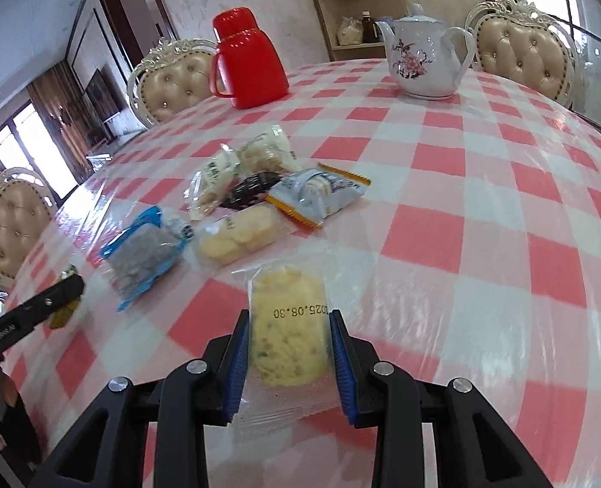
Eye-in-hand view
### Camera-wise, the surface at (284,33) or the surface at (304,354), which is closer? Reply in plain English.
I'd say the surface at (304,354).

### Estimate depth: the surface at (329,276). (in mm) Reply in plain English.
It's about 170 mm away.

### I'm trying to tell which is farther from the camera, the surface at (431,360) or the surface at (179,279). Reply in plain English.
My answer is the surface at (179,279).

